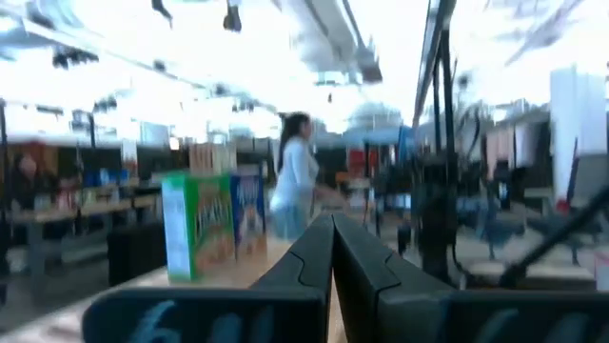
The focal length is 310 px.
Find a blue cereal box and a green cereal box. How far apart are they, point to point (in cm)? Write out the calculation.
Blue cereal box: pixel (248, 220), depth: about 44.5 cm
Green cereal box: pixel (197, 206), depth: about 35.3 cm
Offset across the image: about 5.1 cm
Depth offset = 44.5 - 35.3 = 9.2 cm
Distance = sqrt(offset across the image^2 + depth offset^2) = sqrt(5.1^2 + 9.2^2) = 10.5 cm
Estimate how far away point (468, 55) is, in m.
3.31
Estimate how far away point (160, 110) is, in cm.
408.6
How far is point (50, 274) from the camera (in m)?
3.05
